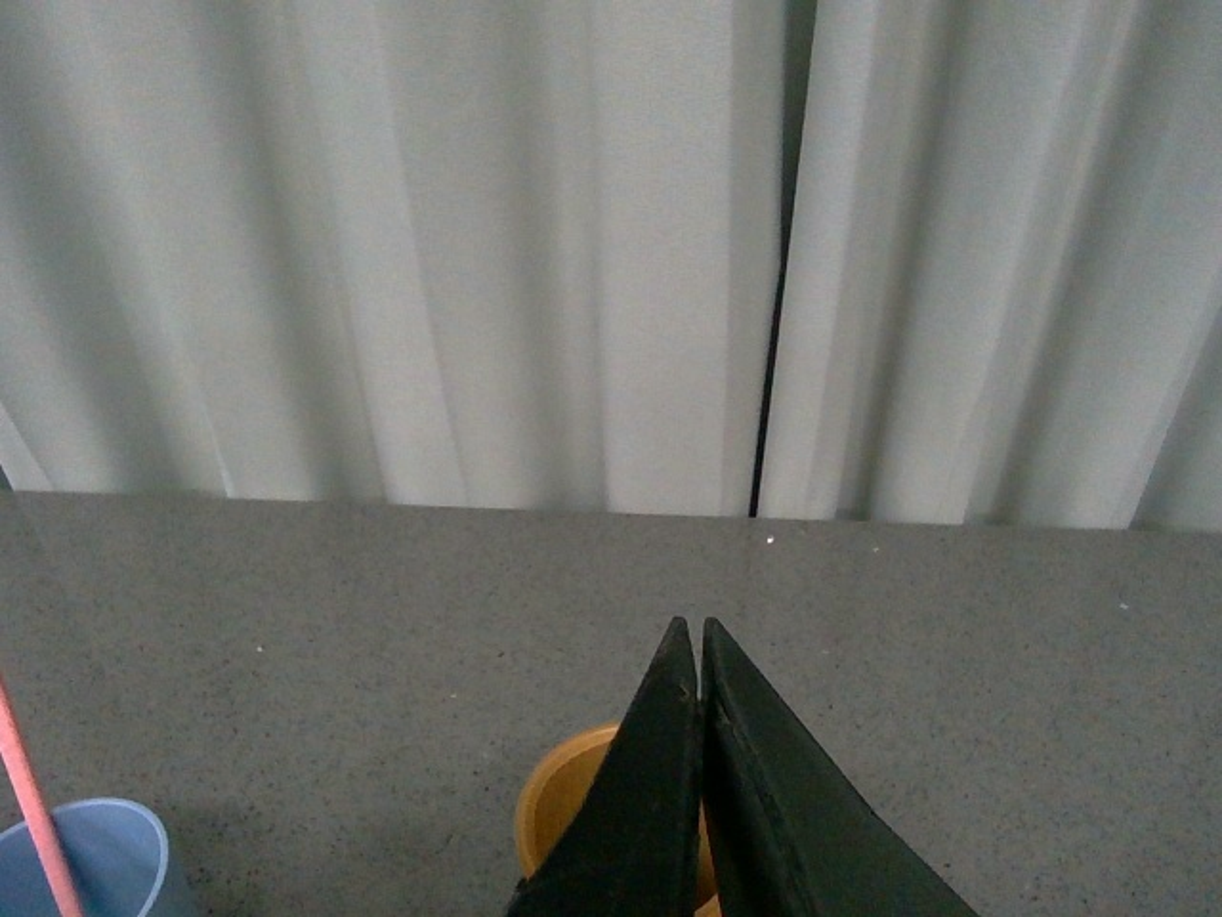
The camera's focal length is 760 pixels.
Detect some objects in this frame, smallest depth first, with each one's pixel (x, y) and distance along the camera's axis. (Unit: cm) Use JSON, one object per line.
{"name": "pink stick", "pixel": [14, 755], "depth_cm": 26.9}
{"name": "orange cup", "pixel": [556, 789], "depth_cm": 27.6}
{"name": "blue cup", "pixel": [121, 862], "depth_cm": 29.5}
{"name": "white curtain", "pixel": [474, 253], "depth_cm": 53.7}

